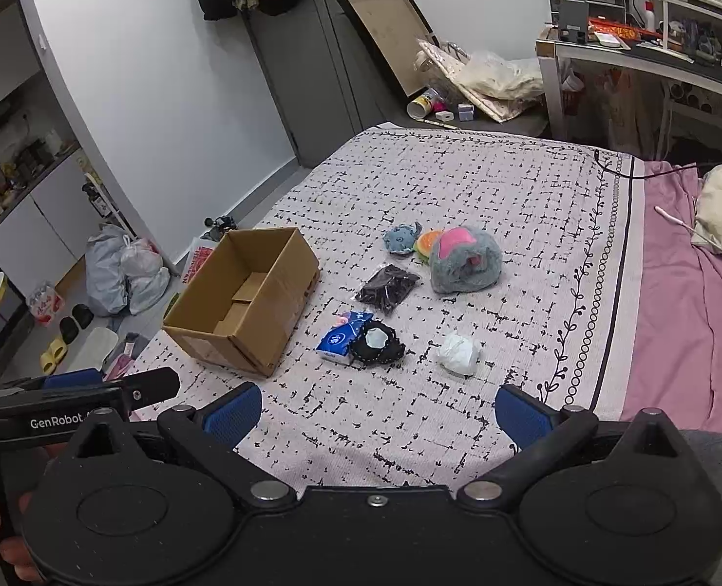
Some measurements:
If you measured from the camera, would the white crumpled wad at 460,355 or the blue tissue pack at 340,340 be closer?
The white crumpled wad.
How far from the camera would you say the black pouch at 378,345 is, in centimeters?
42.1 centimeters.
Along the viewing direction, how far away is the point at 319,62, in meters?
1.400 meters.
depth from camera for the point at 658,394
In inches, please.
11.2 inches.
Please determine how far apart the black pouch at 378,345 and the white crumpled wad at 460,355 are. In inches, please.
3.8 inches.
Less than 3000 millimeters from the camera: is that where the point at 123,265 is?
Yep.
